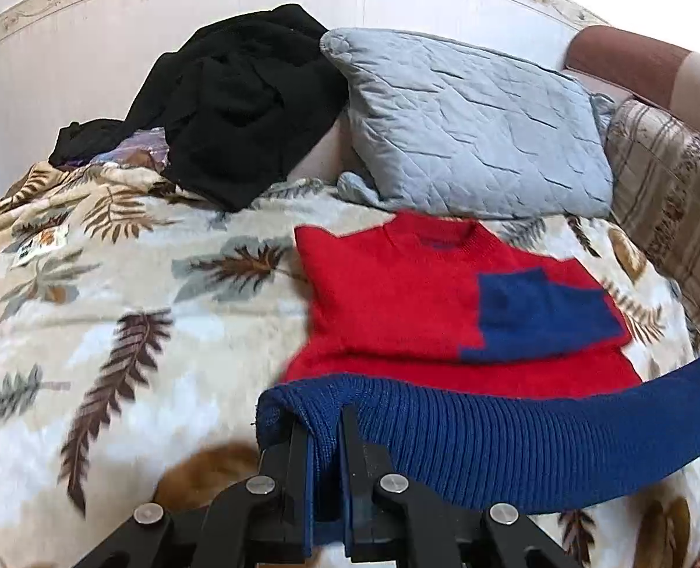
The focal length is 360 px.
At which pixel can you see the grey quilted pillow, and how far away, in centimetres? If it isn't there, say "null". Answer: [472, 126], 51.7 centimeters
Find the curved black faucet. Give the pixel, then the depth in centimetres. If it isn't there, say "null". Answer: null
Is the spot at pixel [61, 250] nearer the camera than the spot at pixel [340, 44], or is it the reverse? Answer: The spot at pixel [61, 250]
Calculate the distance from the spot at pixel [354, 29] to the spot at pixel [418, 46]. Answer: About 11.1 centimeters
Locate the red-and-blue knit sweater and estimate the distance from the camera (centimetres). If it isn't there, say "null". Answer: [414, 301], 33.4 centimeters
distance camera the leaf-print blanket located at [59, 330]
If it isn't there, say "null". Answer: About 27.1 centimeters
